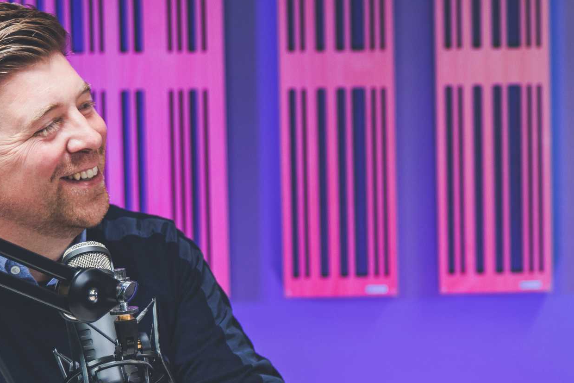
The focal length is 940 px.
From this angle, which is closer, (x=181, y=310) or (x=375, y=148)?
(x=181, y=310)

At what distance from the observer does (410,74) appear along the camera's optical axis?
3122 mm

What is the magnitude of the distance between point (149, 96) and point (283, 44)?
466 mm

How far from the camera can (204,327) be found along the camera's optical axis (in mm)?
1693

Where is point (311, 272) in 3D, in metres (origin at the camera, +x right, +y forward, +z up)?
(0.08, 3.15, -0.27)

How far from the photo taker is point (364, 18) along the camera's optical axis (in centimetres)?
306

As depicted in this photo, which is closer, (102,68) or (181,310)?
(181,310)

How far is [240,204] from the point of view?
3.23m

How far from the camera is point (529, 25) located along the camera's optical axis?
2996 mm

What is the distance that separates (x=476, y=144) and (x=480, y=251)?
357 millimetres

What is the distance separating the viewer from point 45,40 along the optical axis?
1.64 metres

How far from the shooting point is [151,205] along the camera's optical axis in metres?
3.19

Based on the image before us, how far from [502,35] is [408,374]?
3.87 ft

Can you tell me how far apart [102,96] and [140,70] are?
0.15 metres

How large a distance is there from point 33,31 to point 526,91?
6.02ft

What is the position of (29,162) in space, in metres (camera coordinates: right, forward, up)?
(-0.40, 1.58, 0.05)

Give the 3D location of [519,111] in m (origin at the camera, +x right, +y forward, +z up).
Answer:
(0.76, 3.03, 0.26)

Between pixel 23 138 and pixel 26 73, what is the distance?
0.37 ft

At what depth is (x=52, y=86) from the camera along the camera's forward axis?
1.62 m

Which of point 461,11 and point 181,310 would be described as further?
point 461,11

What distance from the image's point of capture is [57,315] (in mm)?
1594
